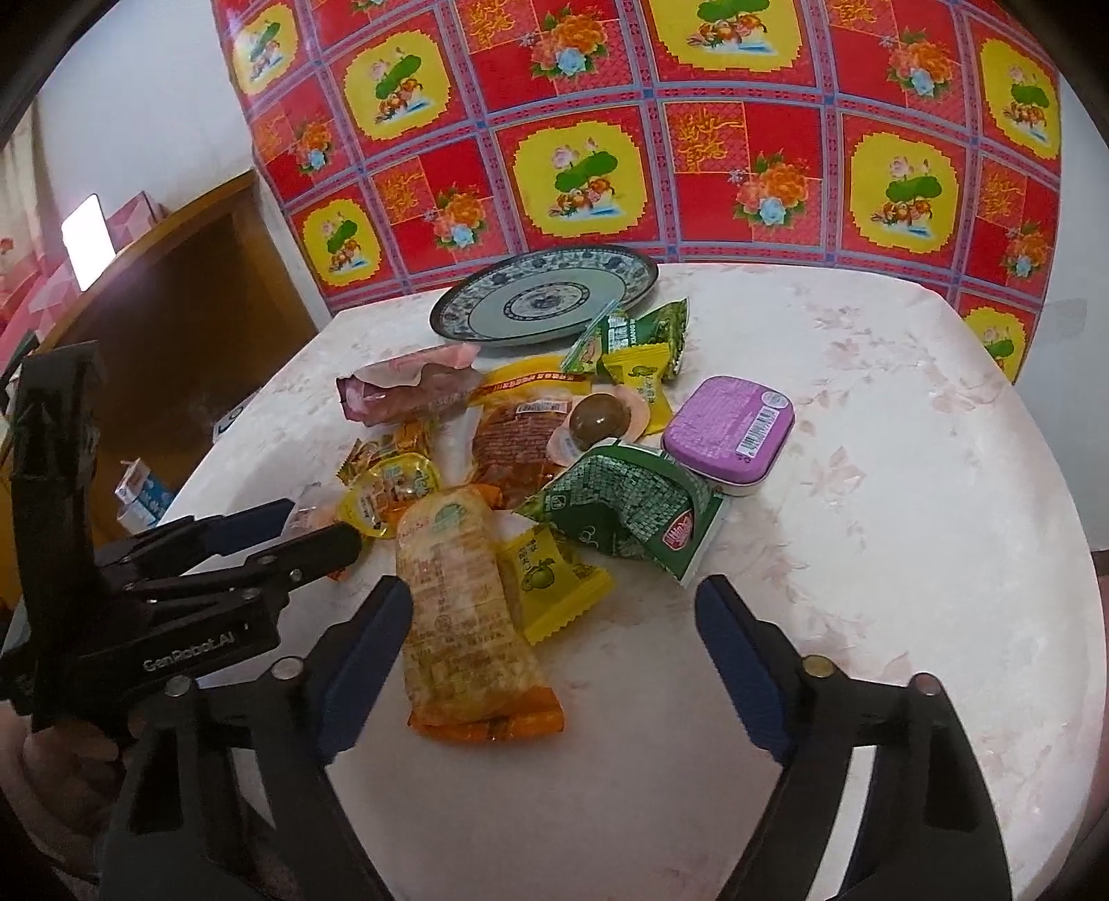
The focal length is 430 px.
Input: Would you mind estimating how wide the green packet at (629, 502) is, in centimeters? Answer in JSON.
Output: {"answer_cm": 5.4}
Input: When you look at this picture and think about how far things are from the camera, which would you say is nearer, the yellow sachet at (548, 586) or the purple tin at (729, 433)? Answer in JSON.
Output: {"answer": "yellow sachet"}
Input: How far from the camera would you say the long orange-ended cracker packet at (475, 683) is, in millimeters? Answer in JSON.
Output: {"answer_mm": 113}
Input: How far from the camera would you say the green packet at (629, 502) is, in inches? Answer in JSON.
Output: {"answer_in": 5.2}
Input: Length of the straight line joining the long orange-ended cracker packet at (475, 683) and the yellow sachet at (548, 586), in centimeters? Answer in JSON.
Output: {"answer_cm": 3.8}
